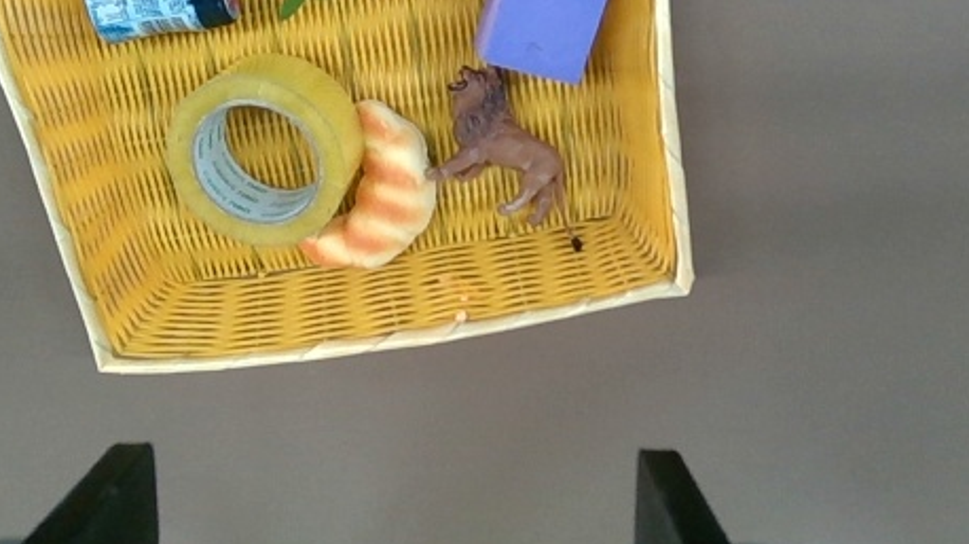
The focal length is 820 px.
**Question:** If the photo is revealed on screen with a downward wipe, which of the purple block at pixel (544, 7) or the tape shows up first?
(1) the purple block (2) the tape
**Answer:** (1)

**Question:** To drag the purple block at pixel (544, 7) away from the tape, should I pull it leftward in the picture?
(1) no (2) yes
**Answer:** (1)

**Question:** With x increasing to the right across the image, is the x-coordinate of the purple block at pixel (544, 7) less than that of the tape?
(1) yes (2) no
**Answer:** (2)

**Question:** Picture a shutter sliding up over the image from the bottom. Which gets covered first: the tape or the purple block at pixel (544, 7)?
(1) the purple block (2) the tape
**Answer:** (2)

